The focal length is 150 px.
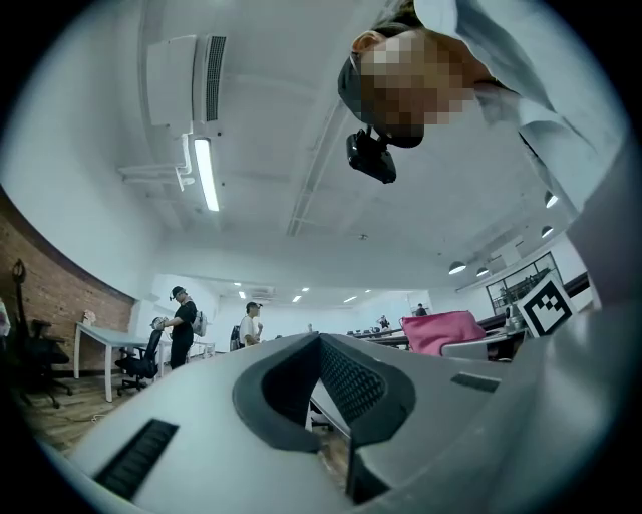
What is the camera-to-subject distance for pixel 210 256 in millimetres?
2687

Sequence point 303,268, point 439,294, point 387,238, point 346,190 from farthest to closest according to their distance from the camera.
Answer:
point 439,294, point 387,238, point 303,268, point 346,190

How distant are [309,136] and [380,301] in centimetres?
644.9

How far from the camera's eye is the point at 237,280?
275.3cm

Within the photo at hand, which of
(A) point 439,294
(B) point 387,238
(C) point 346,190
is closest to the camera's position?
(C) point 346,190

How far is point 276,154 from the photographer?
6.411 feet

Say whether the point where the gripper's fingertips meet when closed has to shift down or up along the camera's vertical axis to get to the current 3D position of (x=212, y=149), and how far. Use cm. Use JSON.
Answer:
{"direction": "up", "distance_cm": 160.9}

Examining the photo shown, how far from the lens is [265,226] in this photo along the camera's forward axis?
10.995 ft

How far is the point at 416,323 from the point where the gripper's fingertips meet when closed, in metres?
0.22

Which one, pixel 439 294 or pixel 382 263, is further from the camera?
pixel 439 294

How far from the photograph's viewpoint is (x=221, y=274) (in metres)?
2.66

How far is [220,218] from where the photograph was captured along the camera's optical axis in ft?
9.08

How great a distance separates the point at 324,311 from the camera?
22.247 feet

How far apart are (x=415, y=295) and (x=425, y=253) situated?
69.18 inches

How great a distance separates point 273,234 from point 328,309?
4763mm

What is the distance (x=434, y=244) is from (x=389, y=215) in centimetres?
236.0

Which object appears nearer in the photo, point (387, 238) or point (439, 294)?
point (387, 238)

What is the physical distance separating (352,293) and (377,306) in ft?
4.74

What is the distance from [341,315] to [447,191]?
19.686 ft

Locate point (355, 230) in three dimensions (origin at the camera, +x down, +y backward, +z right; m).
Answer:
(-0.673, -3.820, 0.900)

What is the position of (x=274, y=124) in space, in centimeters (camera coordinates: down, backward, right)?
(-172.3, -157.1, -60.5)

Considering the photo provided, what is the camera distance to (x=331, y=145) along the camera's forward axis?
190.8 cm

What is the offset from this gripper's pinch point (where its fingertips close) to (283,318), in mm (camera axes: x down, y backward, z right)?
(2624, -6035, -1608)

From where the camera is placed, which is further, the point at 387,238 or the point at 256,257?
the point at 387,238

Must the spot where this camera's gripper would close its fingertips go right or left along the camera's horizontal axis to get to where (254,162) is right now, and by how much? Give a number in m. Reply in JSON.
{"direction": "left", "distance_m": 1.026}

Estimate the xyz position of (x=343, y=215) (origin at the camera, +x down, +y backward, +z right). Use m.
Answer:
(-0.928, -3.327, 0.515)

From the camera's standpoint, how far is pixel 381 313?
6075 millimetres
